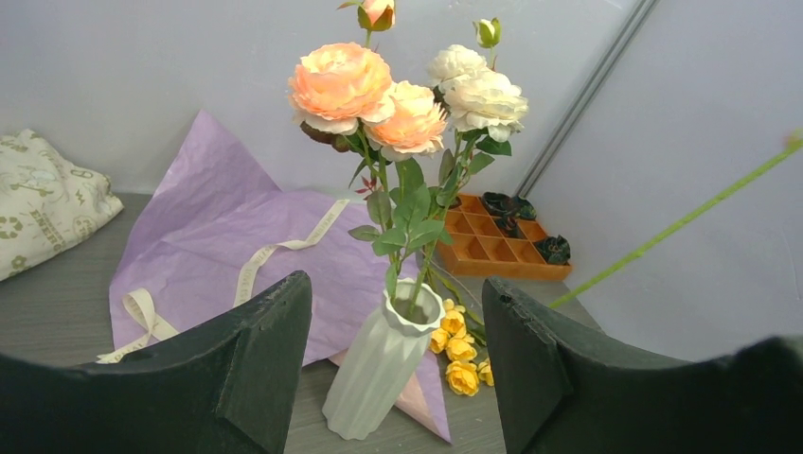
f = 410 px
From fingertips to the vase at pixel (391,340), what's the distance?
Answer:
0.293m
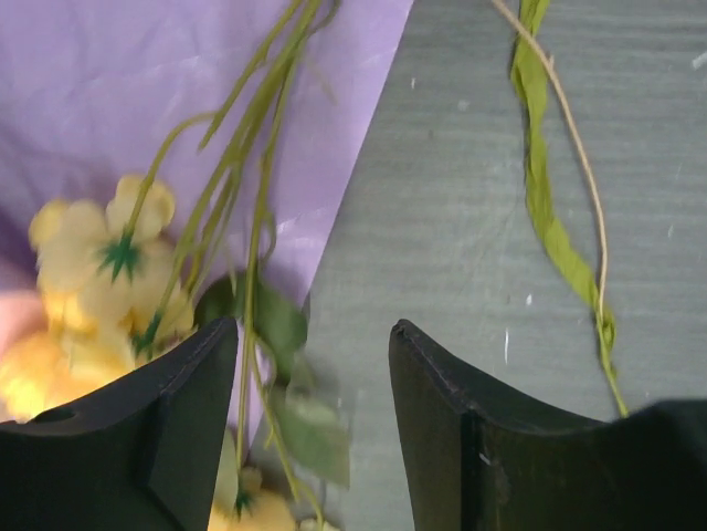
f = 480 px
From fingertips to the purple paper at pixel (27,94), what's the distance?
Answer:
0.150m
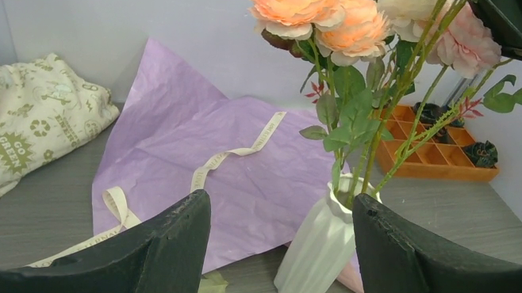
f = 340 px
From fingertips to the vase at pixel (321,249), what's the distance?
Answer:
0.307m
